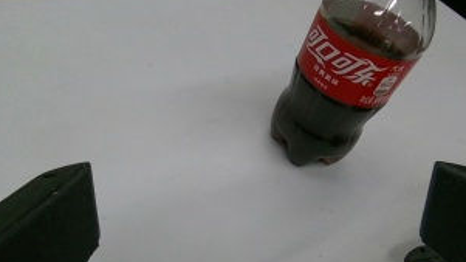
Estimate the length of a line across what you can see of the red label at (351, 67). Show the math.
Actual size ~ 5.6 cm
Endpoints: (304, 45), (395, 88)
Size in the image = sqrt((395 - 304)**2 + (88 - 45)**2) = 101 px
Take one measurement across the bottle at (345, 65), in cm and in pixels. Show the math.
Actual size ~ 5.7 cm
Endpoints: (303, 46), (396, 89)
Size in the image = sqrt((396 - 303)**2 + (89 - 46)**2) = 102 px
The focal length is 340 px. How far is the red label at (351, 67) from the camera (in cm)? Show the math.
Distance from the camera = focal length * actual size / size in the image = 340 * 5.6 / 101 = 18.9 cm
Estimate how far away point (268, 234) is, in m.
0.206
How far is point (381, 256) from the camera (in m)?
0.216
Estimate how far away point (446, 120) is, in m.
0.324
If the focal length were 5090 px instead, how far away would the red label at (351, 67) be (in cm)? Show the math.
Distance from the camera = focal length * actual size / size in the image = 5090 * 5.6 / 101 = 282.2 cm
